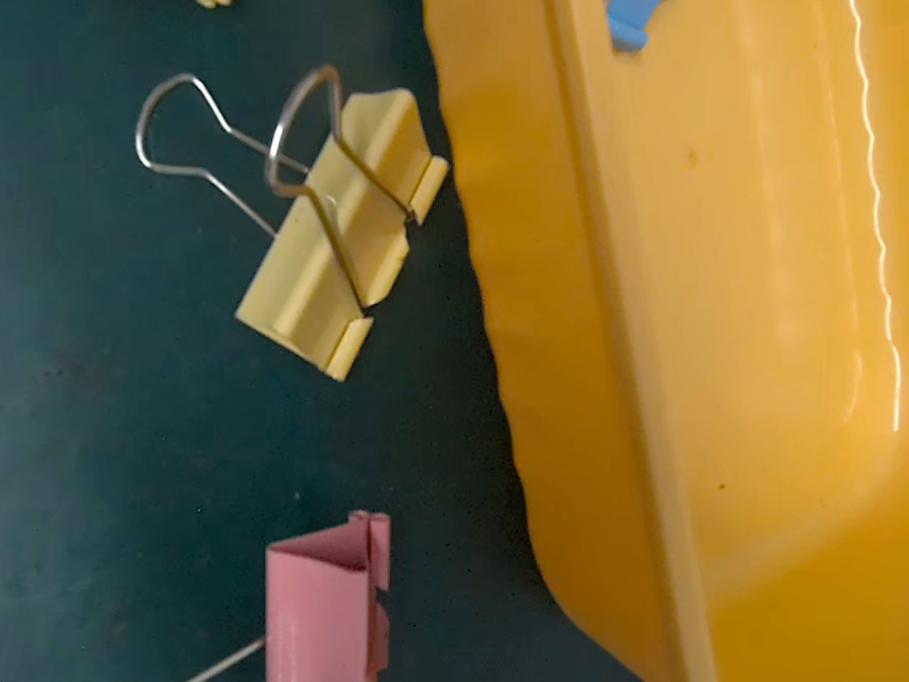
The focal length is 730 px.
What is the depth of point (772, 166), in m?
0.209
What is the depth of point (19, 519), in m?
0.140
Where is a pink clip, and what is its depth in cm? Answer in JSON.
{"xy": [330, 569], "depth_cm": 10.5}
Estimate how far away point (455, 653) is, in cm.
18.1
